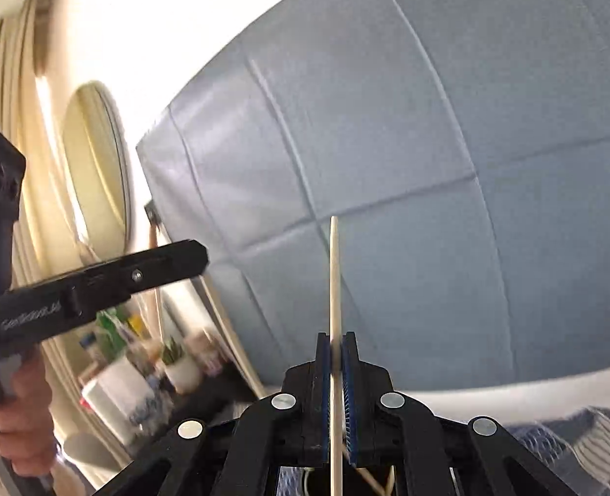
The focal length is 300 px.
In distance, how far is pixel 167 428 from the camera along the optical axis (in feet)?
1.654

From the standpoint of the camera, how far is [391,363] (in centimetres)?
42.3

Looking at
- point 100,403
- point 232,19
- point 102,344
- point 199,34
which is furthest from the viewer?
point 102,344

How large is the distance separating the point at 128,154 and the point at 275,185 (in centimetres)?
45.2

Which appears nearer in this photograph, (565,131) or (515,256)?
(565,131)

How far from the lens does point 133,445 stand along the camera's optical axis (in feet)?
1.494

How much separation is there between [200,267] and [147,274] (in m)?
0.030

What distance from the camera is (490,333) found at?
31.8cm

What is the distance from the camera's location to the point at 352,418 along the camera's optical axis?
0.236 ft

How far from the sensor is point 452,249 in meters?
0.311

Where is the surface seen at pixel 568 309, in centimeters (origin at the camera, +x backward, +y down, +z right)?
(-24.8, 6.8, 31.0)

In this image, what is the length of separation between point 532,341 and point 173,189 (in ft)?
2.145

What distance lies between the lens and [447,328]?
0.349m

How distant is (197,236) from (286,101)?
1.046ft

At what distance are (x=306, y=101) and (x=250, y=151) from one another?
116 millimetres

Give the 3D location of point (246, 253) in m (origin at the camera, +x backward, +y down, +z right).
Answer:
(-0.498, 0.009, -0.098)

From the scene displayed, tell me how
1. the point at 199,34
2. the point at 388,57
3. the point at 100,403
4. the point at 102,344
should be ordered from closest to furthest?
the point at 388,57 → the point at 199,34 → the point at 100,403 → the point at 102,344

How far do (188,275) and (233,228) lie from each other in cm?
35.7

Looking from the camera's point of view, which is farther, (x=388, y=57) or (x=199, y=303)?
(x=199, y=303)

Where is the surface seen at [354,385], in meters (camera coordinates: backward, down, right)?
(-0.086, 0.043, 0.015)

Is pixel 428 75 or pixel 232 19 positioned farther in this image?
pixel 232 19

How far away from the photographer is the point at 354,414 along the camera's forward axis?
73mm

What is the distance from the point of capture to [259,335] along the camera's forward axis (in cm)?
57.3
